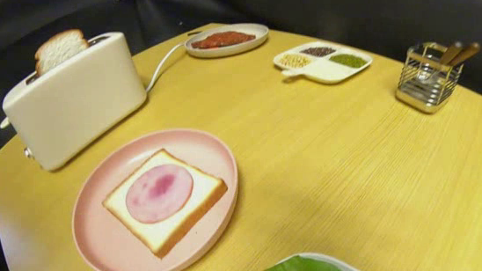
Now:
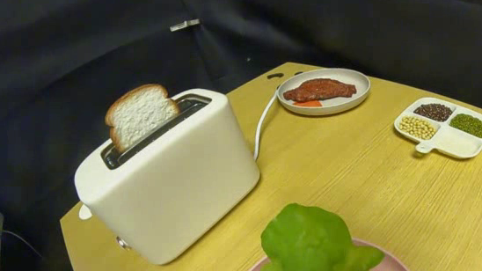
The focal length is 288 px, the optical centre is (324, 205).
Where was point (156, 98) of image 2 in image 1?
[74, 39]
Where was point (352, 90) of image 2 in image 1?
[251, 38]
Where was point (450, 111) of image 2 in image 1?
[334, 51]
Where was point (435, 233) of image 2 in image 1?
[278, 136]
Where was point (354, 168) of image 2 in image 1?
[224, 92]
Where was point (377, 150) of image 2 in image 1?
[253, 79]
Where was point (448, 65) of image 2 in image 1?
[345, 17]
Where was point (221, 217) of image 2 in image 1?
[107, 133]
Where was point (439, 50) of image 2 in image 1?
[338, 4]
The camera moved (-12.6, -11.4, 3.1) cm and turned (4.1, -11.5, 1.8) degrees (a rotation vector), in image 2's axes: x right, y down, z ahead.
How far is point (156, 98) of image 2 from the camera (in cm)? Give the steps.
Same point in image 1: (74, 39)
Lens distortion: too large to triangulate
Depth by eye ≈ 28.5 cm
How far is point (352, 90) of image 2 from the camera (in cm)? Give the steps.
Same point in image 1: (251, 38)
Lens distortion: too large to triangulate
Depth by eye ≈ 56.8 cm
